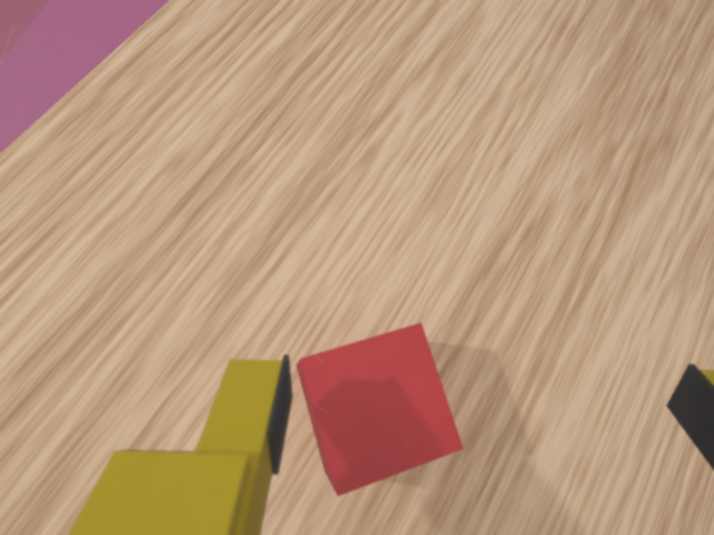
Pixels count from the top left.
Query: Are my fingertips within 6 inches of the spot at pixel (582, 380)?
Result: yes
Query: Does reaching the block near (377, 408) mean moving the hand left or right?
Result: Left, that's it.
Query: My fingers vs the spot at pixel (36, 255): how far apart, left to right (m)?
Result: I'd say 0.137 metres left.
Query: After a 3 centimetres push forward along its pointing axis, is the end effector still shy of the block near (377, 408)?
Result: no
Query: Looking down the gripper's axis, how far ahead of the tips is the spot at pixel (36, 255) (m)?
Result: I'd say 0.057 metres.
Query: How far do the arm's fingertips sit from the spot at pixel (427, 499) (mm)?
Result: 75 millimetres from the fingertips.
